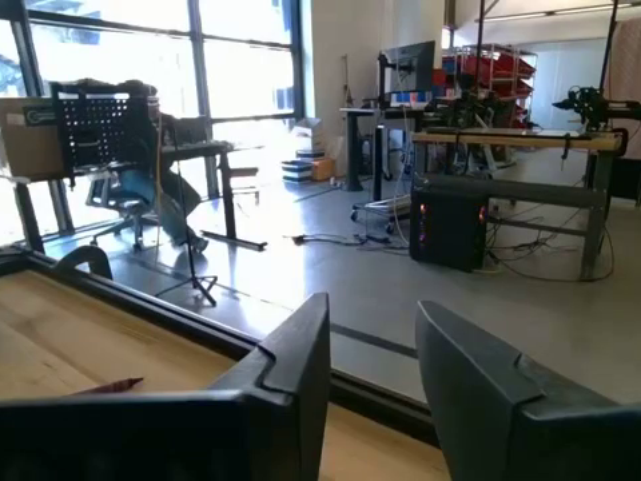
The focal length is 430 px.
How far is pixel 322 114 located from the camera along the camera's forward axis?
5.589 meters

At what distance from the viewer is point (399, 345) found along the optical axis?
2.036 m

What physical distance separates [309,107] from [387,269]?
3306 millimetres

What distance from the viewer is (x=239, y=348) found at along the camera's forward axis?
1.428 feet

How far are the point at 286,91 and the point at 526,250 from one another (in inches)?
141.13

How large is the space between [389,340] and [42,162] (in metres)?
2.012

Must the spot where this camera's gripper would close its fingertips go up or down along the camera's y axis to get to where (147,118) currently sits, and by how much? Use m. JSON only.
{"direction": "up", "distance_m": 0.704}

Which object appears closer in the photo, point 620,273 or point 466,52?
point 620,273

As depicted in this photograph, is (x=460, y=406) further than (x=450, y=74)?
No

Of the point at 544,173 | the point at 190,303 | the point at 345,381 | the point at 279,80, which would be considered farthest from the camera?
the point at 279,80

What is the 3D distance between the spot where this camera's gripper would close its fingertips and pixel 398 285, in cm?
263.1

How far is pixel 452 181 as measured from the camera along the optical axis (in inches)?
113.75

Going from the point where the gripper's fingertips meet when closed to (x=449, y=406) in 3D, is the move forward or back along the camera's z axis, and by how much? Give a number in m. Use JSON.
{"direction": "back", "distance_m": 0.027}

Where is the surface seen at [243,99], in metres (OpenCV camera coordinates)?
(-0.870, -1.614, 5.007)

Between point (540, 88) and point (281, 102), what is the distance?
115.87 inches

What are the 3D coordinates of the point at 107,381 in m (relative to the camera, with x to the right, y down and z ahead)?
(-0.196, 0.130, 0.408)

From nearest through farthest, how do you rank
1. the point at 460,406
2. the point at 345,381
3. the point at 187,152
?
1. the point at 460,406
2. the point at 345,381
3. the point at 187,152

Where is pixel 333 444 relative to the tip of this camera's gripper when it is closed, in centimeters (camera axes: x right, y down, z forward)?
(-0.6, 13.3, 21.3)

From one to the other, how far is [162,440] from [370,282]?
2.742 meters

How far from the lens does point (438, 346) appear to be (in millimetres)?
86

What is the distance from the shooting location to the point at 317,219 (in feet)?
13.534

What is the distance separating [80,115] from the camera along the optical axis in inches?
90.43

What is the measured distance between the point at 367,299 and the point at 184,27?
3.472 m

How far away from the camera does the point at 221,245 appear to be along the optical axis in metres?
3.552

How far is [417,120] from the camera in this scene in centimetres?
339.3

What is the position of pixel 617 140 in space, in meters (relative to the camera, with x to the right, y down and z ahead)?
(1.694, -0.567, 2.364)
